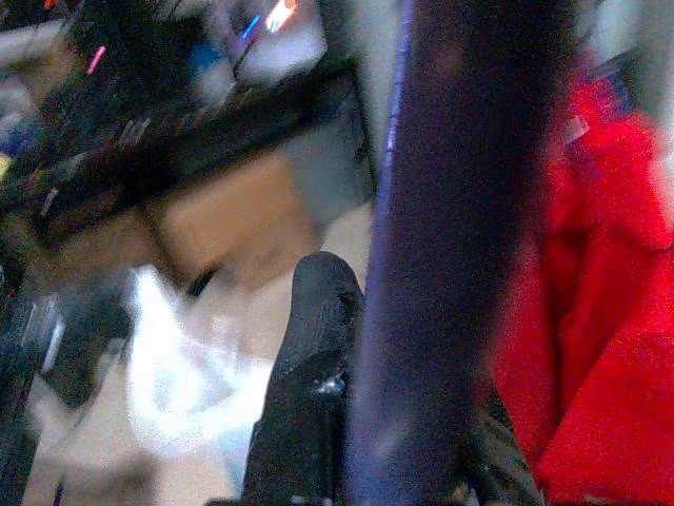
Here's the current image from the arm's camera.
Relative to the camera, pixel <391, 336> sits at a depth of 64 mm.
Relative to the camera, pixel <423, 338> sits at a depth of 62 mm.
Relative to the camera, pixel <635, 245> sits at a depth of 268 mm.
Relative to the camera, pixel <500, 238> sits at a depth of 56 mm.
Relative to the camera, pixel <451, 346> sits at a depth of 62 mm.
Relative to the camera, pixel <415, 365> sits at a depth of 63 mm.
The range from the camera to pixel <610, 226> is 286 mm.
